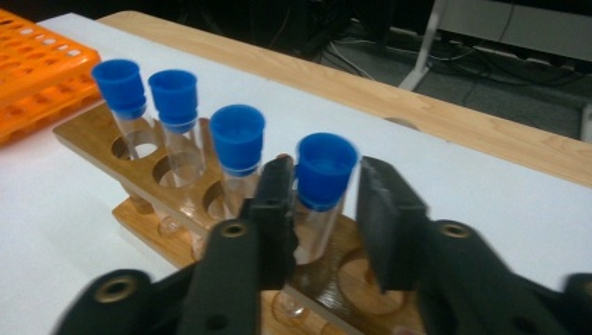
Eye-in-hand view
What's farther from the viewpoint: the spot at pixel (388, 320) or the spot at pixel (222, 32)? the spot at pixel (222, 32)
What's the depth of the spot at pixel (525, 303) in this frame, in mm? 48 mm
Guess how far the spot at pixel (240, 151) is from the lens. Give it in mm. 88 mm
I need to know: is the spot at pixel (541, 41) nearer the camera than the spot at pixel (27, 78) is? True or false? false
Tell me the distance from the viewpoint to the spot at pixel (112, 50). Give it in mm. 401 mm
How distant is the spot at pixel (240, 151) from the spot at pixel (222, 32), in mm? 1617 mm
